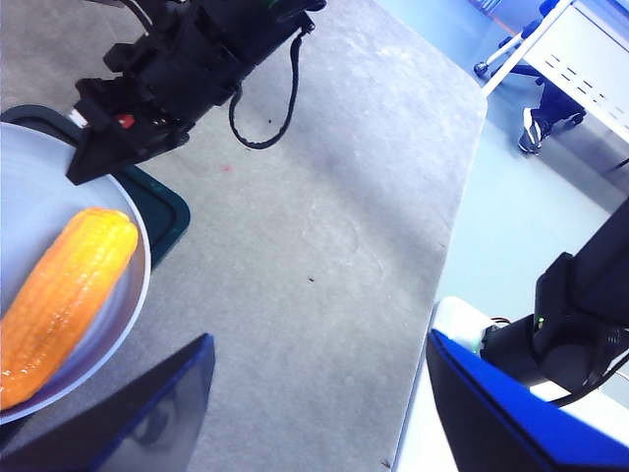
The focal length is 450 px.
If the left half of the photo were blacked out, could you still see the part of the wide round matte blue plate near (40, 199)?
No

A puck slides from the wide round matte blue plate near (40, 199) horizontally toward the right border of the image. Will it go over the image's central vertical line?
Yes

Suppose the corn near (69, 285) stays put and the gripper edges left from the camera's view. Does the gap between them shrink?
Yes

